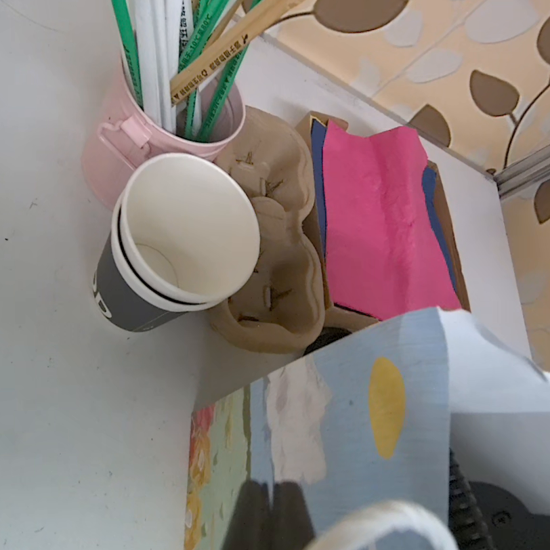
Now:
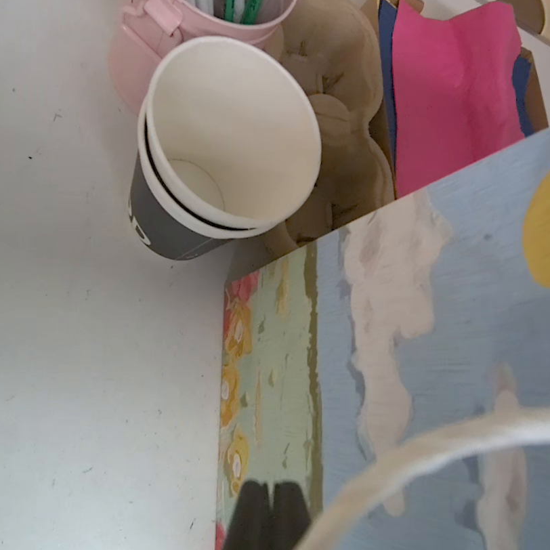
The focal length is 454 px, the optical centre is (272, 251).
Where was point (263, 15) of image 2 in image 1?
[216, 133]
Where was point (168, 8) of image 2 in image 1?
[140, 128]
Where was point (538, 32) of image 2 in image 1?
[446, 145]
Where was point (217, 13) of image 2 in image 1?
[178, 130]
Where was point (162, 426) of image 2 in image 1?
[111, 488]
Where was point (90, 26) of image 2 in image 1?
[67, 130]
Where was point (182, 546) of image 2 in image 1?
out of view
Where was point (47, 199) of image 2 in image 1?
[18, 276]
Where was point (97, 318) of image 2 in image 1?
[57, 385]
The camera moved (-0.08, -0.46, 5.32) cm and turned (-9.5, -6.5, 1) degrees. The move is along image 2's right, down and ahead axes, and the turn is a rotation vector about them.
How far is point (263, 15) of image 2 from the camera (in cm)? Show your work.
In image 1: (216, 133)
Lens distortion: small, but non-square pixels can throw off triangulation
Estimated depth ≈ 29.7 cm
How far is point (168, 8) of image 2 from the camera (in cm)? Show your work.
In image 1: (140, 128)
Lens distortion: small, but non-square pixels can throw off triangulation
Estimated depth ≈ 23.5 cm
